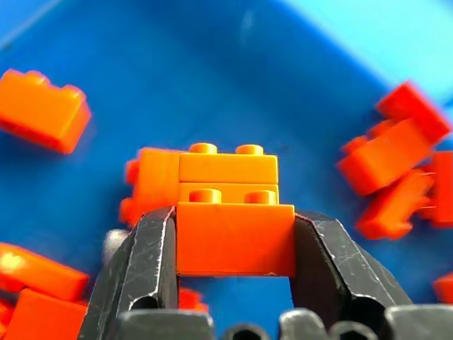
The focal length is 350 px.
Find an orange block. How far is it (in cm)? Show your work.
Pixel: (235, 238)
Edge pixels: (176, 232), (292, 233)
Span in the image = √((292 − 176)² + (233 − 232)²) = 116 px
True span ≈ 3.1 cm
Distance from the camera = focal length × true span ÷ span in the image = 350 × 3.1 ÷ 116 = 9.4 cm
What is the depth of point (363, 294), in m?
0.063
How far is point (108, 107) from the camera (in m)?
0.162
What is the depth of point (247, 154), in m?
0.113
